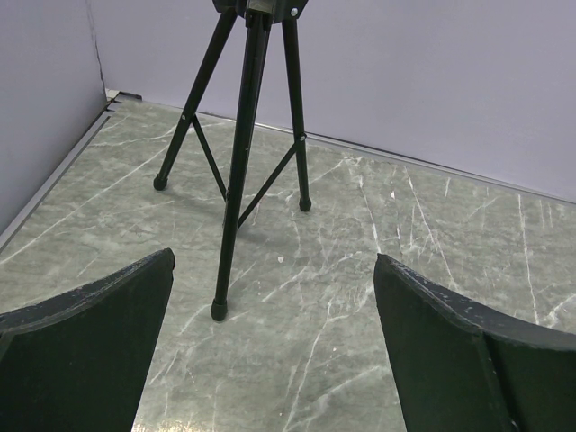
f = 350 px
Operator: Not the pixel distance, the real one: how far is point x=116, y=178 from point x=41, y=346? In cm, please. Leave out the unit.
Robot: 49.3
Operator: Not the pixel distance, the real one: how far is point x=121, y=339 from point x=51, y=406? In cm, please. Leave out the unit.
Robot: 2.9
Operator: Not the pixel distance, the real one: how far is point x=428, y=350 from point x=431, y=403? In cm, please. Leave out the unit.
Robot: 1.3
